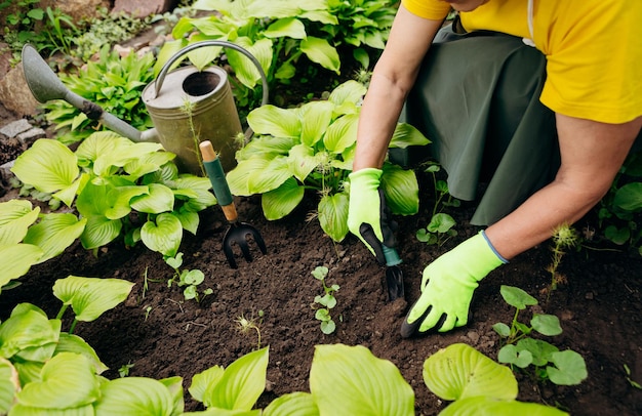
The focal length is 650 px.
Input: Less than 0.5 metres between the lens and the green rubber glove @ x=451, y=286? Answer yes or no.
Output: no
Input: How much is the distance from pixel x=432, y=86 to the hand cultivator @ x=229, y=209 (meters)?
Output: 0.410 metres
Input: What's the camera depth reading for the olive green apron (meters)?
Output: 1.029 metres
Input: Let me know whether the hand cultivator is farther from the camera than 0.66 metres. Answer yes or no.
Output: yes
